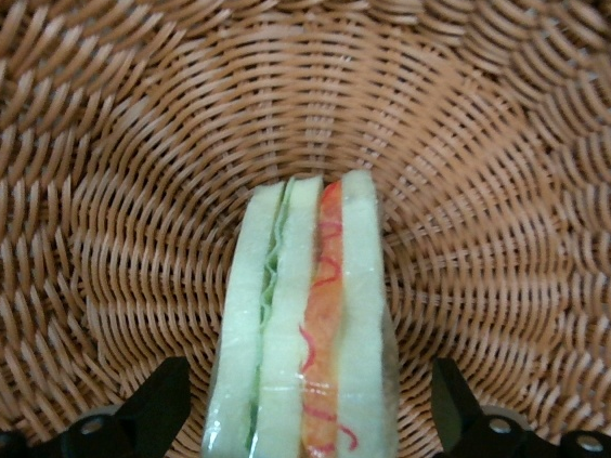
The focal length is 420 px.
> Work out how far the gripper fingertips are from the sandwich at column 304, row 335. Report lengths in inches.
1.9 in from the fingertips.
